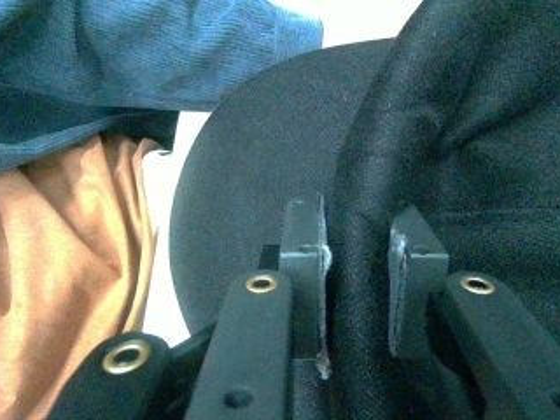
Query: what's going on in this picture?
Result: a black robot gripper is over some dark fabric on a white surface, with blue and orange cloth off to the left.
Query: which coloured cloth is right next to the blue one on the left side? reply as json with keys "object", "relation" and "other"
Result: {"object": "orange cloth", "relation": "next to", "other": "blue cloth"}
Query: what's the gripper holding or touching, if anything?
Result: it has a fold of black fabric between its open jaws, but doesn't look to be gripping it tightly.
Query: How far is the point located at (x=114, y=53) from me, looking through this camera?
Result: roughly 12.7 inches
